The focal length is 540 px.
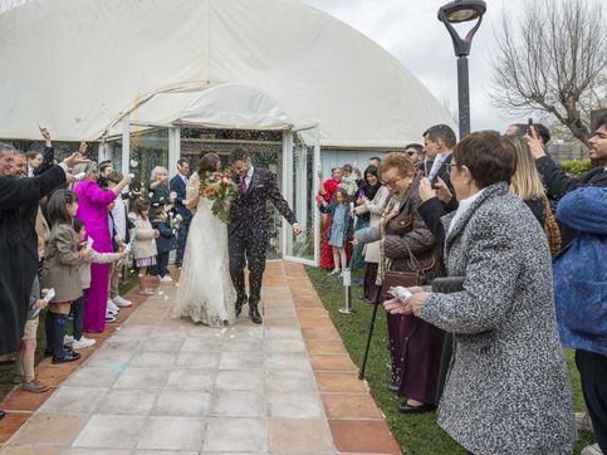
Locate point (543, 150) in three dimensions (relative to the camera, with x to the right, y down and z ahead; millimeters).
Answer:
(1577, -511, 3639)

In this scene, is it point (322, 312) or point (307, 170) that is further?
point (307, 170)

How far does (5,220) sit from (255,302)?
361 cm

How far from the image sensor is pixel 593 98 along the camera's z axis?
20931 millimetres

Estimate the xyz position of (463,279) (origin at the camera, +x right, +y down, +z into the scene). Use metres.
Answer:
(0.62, 0.20, 2.14)

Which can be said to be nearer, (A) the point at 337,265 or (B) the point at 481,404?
(B) the point at 481,404

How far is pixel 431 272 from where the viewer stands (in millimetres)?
4169

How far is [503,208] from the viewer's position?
208 cm

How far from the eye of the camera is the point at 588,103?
21.2 m

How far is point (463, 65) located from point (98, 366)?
4707mm

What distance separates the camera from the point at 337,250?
9.83 metres

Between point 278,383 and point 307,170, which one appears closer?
point 278,383

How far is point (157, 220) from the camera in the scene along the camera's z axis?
333 inches

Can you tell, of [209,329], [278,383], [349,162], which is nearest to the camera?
[278,383]

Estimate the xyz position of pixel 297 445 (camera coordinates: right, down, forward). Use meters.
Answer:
(-0.05, 1.45, 3.60)

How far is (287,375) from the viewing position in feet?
16.2

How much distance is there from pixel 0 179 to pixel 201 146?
819 cm

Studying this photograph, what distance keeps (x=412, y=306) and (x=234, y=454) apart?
1.93 m

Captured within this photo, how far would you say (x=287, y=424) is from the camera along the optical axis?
391 centimetres

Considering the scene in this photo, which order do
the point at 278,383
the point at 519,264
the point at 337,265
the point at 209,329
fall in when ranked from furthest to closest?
the point at 337,265, the point at 209,329, the point at 278,383, the point at 519,264

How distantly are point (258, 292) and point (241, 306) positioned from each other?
39cm

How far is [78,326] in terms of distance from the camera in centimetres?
535

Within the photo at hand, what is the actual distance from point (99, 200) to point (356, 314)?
3604mm
